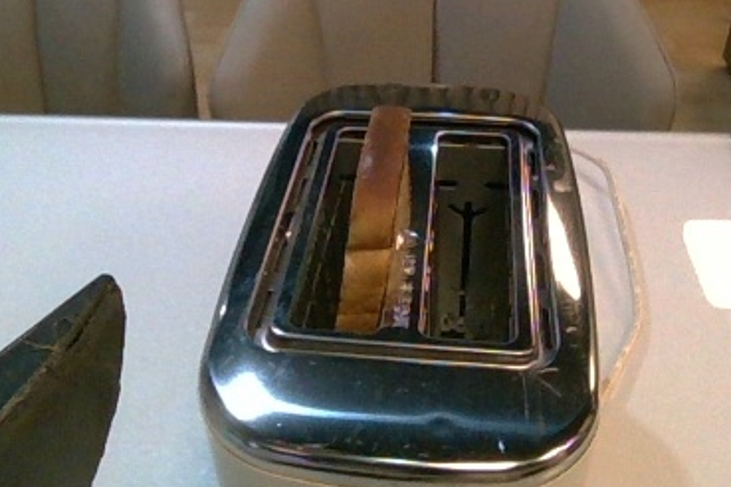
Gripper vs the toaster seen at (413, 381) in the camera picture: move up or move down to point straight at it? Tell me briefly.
Needs to go down.
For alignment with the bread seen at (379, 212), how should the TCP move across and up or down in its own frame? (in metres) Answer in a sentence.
It's 0.010 m to the left and 0.125 m down in the gripper's frame.
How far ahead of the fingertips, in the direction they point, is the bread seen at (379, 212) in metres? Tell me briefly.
0.194 m in the pointing direction.
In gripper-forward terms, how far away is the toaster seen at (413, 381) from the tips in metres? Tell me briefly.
0.130 m forward.
